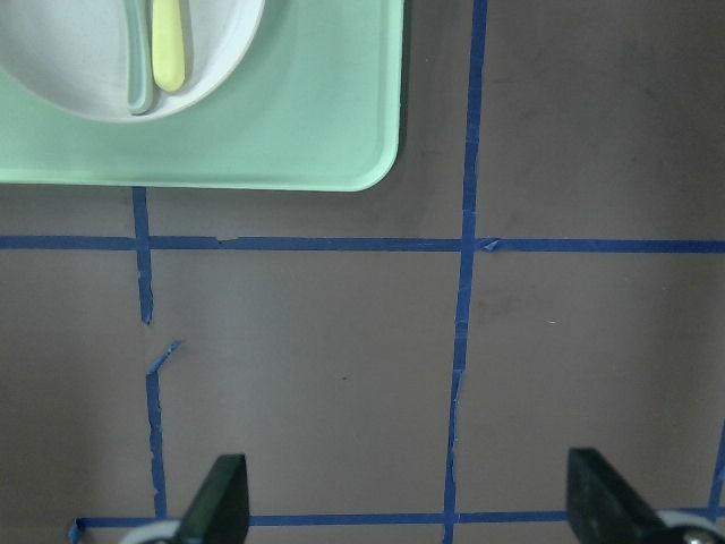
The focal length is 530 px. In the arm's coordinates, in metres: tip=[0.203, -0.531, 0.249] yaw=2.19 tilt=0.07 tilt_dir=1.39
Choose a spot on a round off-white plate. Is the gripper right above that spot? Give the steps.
Round off-white plate: pixel (61, 45)
Where the gripper would land: (366, 298)
Error right in the picture ≈ -0.203 m
Error up in the picture ≈ 0.186 m
Picture right, in the arm's axes = (cos(yaw), sin(yaw)) = (cos(2.19), sin(2.19)) = (-0.580, 0.814)
Picture up, in the arm's axes = (-sin(yaw), cos(yaw)) = (-0.814, -0.580)
Move = error right × picture right + error up × picture up = -0.203 × (-0.580, 0.814) + 0.186 × (-0.814, -0.580) = (-0.034, -0.273) m
Goal = tip + move = (0.203, -0.531) + (-0.034, -0.273) = (0.169, -0.804) m
Length of the move = √((-0.034)² + (-0.273)²) = 0.275 m
Lined up (within 0.02 m)? 0.275 ≥ 0.02, so no
